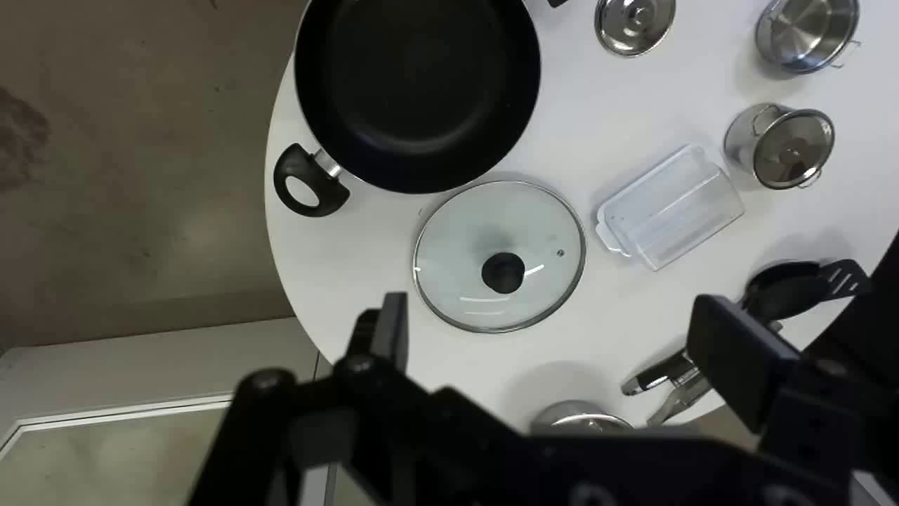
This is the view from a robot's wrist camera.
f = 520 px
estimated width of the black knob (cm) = 5.6
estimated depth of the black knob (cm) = 69.3
